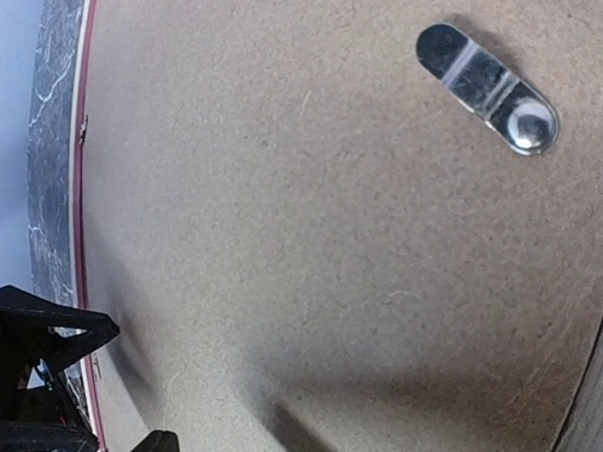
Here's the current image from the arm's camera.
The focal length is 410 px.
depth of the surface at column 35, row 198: 20.0 in
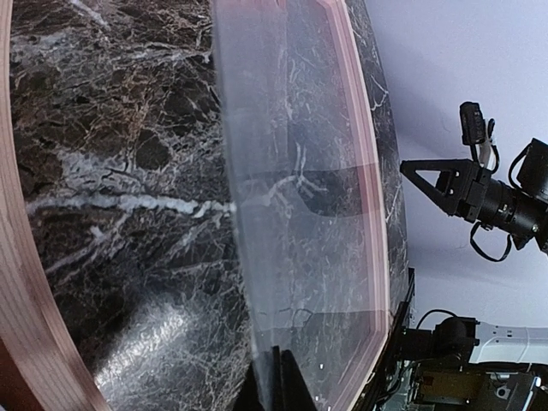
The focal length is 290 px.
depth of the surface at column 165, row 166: 4.6 in
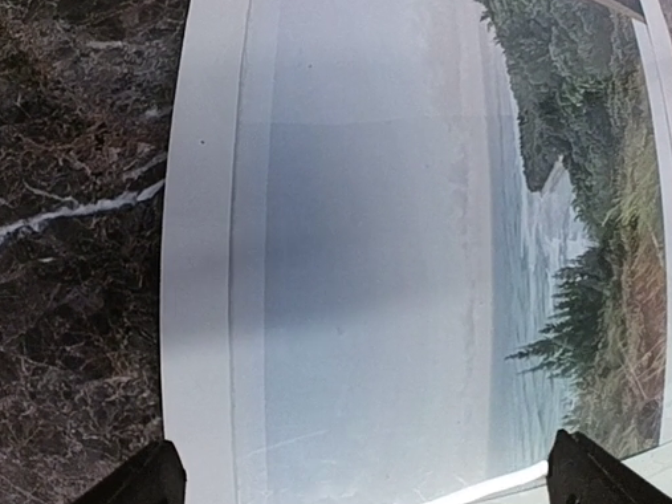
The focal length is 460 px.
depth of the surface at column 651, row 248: 8.5 in
